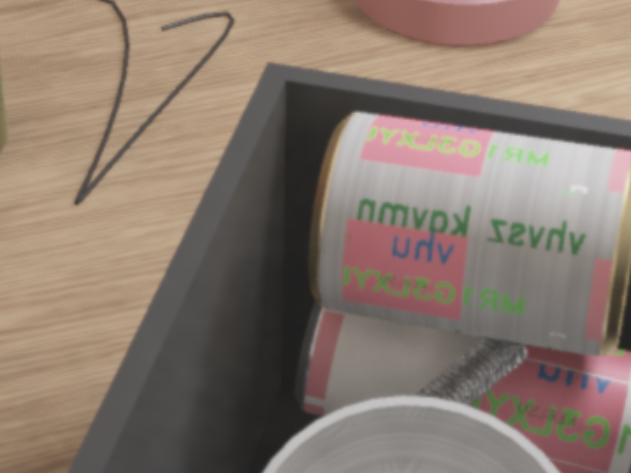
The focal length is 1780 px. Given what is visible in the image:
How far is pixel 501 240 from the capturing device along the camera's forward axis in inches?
24.37

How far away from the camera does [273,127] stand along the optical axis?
2.274ft

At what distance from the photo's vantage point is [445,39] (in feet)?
3.329

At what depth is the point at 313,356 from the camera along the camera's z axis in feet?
2.252

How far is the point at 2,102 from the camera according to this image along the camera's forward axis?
36.24 inches

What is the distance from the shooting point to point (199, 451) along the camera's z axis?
26.32 inches

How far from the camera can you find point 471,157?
632mm
